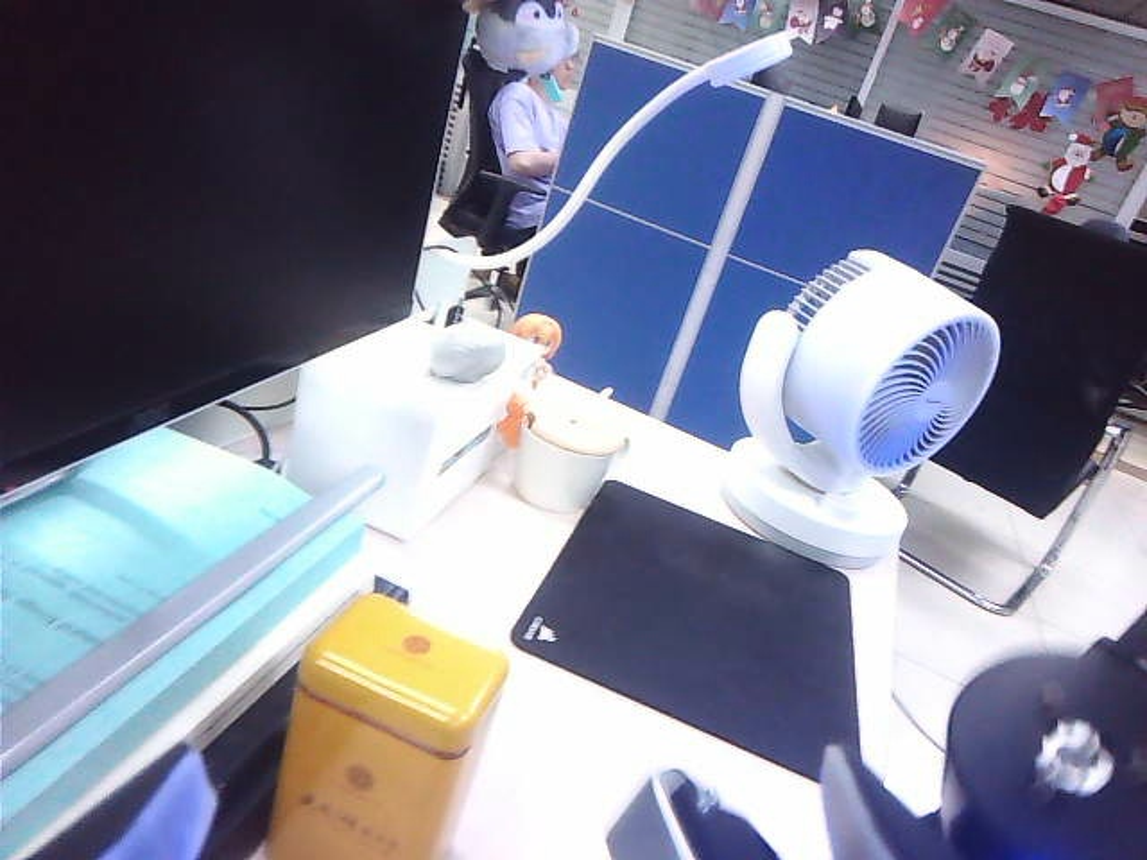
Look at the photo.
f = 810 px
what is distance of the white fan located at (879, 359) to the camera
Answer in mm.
755 mm
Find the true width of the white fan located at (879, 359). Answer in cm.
21.9 cm
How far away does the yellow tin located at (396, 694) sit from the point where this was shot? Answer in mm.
350 mm
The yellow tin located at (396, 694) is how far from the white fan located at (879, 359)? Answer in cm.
56.6 cm
